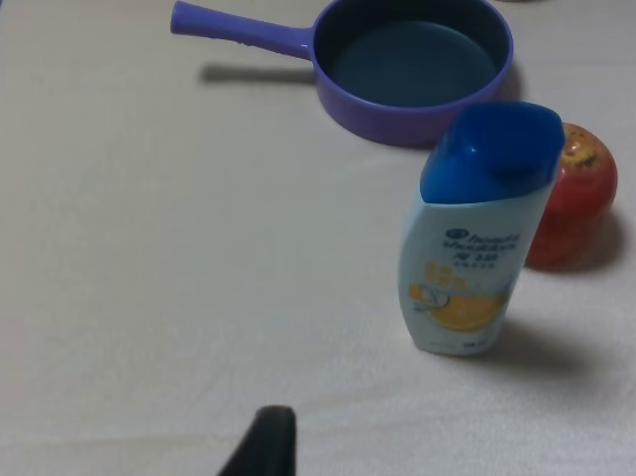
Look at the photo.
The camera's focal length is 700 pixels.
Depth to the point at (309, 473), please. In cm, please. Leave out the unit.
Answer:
34.8
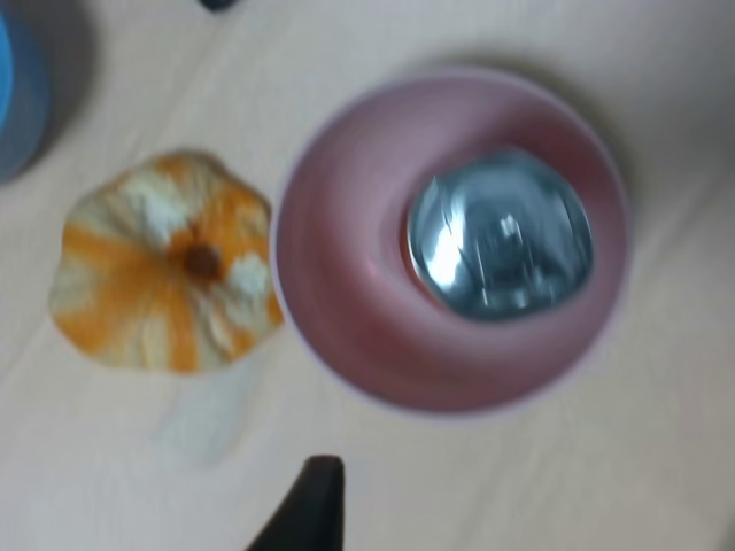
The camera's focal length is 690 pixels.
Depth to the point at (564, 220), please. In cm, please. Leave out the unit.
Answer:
19.8
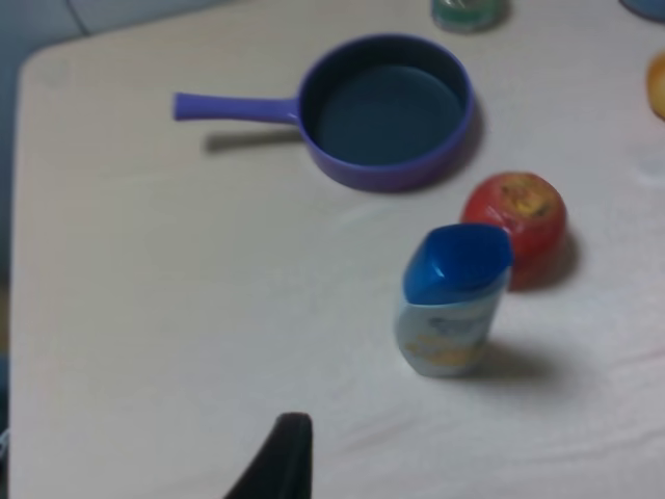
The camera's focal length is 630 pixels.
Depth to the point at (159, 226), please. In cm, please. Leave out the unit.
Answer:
50.6
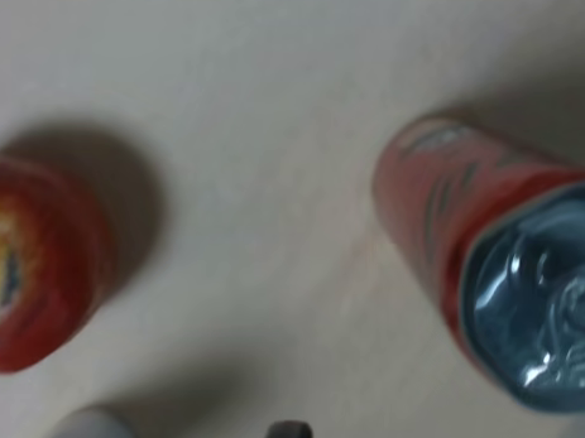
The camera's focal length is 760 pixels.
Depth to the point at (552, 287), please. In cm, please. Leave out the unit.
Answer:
18.5
